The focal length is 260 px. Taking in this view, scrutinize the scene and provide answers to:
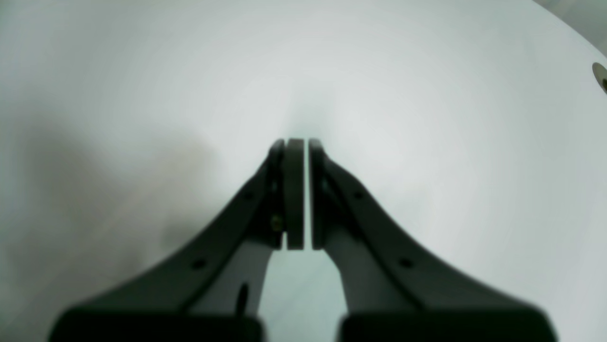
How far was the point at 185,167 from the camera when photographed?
21.4 centimetres

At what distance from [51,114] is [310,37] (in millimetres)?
251

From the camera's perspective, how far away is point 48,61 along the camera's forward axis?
223mm

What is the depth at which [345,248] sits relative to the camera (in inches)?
3.21

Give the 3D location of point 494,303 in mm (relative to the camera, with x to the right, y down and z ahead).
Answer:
(36, 25, 48)

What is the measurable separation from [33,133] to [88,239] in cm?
9.9

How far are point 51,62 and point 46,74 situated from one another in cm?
1.4

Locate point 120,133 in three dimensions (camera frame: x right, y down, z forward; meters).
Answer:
(-0.151, -0.031, 0.213)

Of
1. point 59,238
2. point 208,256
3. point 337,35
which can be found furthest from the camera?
point 337,35

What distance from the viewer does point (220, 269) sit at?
0.190ft

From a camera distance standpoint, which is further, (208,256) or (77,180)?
(77,180)

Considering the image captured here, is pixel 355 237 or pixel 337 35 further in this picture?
pixel 337 35

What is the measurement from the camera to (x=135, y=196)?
199 mm

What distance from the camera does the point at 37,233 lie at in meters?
0.18

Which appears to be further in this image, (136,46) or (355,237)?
(136,46)

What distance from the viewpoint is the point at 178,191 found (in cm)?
20.6

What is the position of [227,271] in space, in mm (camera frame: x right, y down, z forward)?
(-18, 23, 61)

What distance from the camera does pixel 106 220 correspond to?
190mm

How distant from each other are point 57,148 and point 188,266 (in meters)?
0.22

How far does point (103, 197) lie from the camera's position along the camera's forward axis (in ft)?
0.64

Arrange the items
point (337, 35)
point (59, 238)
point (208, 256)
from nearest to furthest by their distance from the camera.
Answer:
point (208, 256) < point (59, 238) < point (337, 35)

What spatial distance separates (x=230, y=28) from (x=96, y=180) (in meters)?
0.19

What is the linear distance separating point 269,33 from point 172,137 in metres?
0.15
